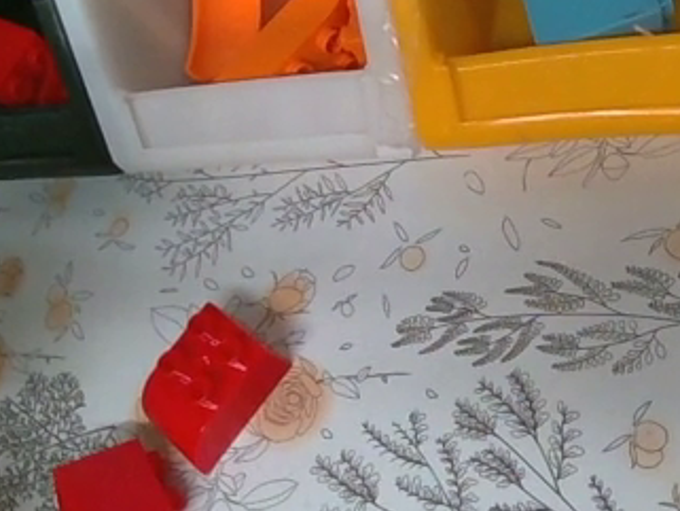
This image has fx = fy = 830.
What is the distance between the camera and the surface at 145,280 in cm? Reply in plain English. About 33.2 cm.
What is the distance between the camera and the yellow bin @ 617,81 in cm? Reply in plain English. About 22.9 cm.
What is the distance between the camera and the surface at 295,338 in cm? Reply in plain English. About 29.2 cm.
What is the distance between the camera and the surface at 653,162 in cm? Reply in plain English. About 25.9 cm.
